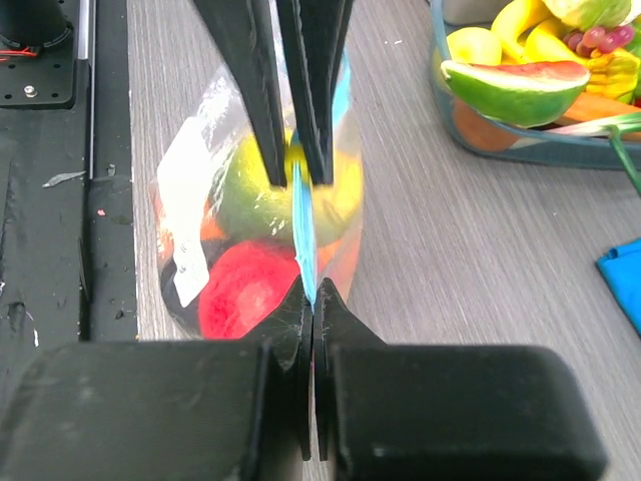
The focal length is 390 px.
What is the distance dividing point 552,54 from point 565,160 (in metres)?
0.117

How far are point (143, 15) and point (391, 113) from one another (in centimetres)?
31.9

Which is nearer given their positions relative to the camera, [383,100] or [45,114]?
[45,114]

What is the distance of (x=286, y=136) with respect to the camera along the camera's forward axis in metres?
0.135

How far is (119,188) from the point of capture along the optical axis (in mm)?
373

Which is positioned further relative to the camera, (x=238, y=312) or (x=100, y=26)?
(x=100, y=26)

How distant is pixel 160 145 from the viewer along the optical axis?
1.282 feet

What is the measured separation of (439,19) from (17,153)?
1.454 feet

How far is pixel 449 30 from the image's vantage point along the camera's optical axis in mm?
522

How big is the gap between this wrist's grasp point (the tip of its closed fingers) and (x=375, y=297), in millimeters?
217

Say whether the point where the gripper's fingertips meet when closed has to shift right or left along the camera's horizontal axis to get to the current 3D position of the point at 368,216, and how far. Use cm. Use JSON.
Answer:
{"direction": "right", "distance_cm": 4.9}

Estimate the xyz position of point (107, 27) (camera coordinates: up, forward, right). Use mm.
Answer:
(247, 451, -249)

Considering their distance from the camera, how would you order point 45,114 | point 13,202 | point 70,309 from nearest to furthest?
1. point 70,309
2. point 13,202
3. point 45,114

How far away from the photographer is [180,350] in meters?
0.035

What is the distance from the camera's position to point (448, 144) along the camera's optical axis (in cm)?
45.1

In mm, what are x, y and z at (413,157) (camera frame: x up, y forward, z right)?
(91, 434, 101)

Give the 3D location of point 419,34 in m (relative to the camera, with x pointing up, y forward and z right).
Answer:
(0.280, 0.530, 0.132)

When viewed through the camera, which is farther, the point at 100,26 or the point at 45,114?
the point at 100,26

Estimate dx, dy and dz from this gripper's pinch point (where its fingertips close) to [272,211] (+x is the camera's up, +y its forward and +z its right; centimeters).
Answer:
(3.1, 3.9, -2.1)

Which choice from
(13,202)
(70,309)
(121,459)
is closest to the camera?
(121,459)

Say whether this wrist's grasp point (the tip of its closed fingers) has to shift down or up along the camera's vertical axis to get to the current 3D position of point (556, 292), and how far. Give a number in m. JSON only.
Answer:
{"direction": "down", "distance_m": 0.034}

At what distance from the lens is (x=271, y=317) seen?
101 mm

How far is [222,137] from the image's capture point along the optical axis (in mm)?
226

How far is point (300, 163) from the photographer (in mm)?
130

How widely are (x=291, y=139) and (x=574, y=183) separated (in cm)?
44.9

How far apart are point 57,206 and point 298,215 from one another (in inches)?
12.37

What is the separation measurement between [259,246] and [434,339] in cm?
22.2
